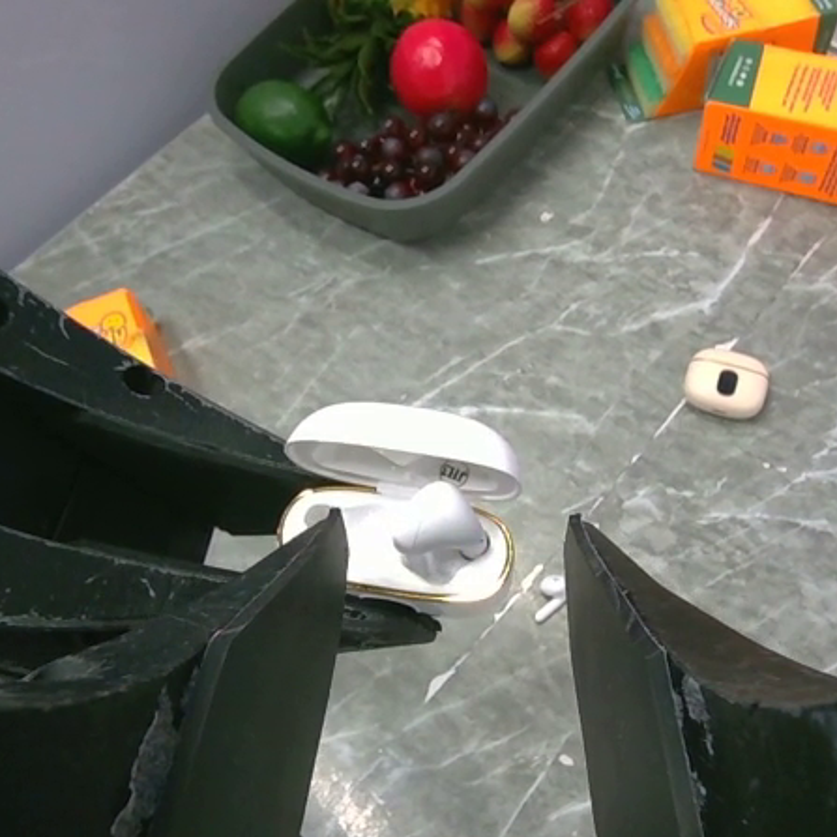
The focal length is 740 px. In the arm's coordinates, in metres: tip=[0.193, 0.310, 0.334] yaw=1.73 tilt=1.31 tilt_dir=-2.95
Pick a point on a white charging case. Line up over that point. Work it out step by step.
White charging case: at (386, 450)
Going straight down, the gripper lands at: (461, 555)
Gap right in the picture ≈ -0.015 m
Gap up in the picture ≈ 0.021 m
Picture right, in the arm's axes = (cos(yaw), sin(yaw)) = (cos(1.73), sin(1.73)) = (-0.159, 0.987)
Picture up, in the arm's axes = (-sin(yaw), cos(yaw)) = (-0.987, -0.159)
Move = gap right · picture right + gap up · picture up = -0.015 · (-0.159, 0.987) + 0.021 · (-0.987, -0.159) = (-0.018, -0.018) m
Goal = tip + move = (0.193, 0.310) + (-0.018, -0.018) = (0.175, 0.292) m
Distance to move = √((-0.018)² + (-0.018)²) = 0.025 m
Lined up already (within 0.02 m)? 0.025 ≥ 0.02, so no
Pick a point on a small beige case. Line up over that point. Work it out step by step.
Small beige case: at (723, 382)
Going straight down, the gripper lands at: (461, 555)
Gap right in the picture ≈ 0.128 m
Gap up in the picture ≈ 0.196 m
Picture right, in the arm's axes = (cos(yaw), sin(yaw)) = (cos(1.73), sin(1.73)) = (-0.159, 0.987)
Picture up, in the arm's axes = (-sin(yaw), cos(yaw)) = (-0.987, -0.159)
Move = gap right · picture right + gap up · picture up = 0.128 · (-0.159, 0.987) + 0.196 · (-0.987, -0.159) = (-0.214, 0.095) m
Goal = tip + move = (0.193, 0.310) + (-0.214, 0.095) = (-0.021, 0.405) m
Distance to move = √((-0.214)² + 0.095²) = 0.234 m
Lined up already (within 0.02 m)? 0.234 ≥ 0.02, so no
